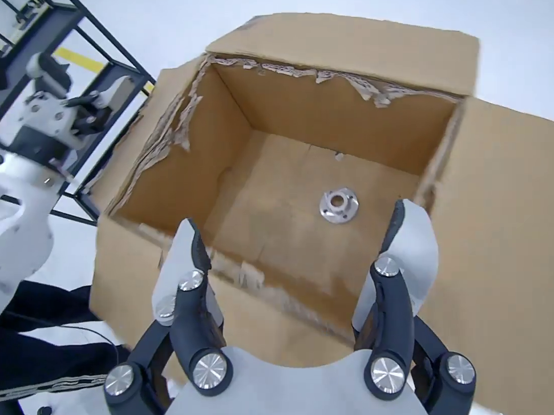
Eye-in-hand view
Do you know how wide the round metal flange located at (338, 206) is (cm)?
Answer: 5.8
